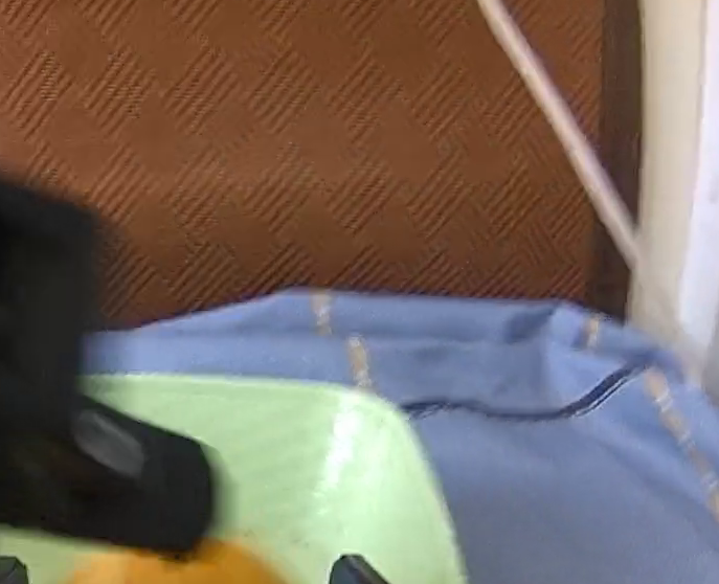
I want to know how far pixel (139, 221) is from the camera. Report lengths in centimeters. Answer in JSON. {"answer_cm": 36.2}
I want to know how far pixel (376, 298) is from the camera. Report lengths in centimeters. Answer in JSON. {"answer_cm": 39.3}
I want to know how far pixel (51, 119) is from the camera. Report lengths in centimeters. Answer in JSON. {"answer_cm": 34.0}
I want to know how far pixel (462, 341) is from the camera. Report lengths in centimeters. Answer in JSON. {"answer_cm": 39.4}
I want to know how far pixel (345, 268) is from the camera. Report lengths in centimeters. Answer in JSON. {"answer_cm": 38.7}
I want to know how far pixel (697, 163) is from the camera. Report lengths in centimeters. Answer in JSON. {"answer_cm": 42.4}
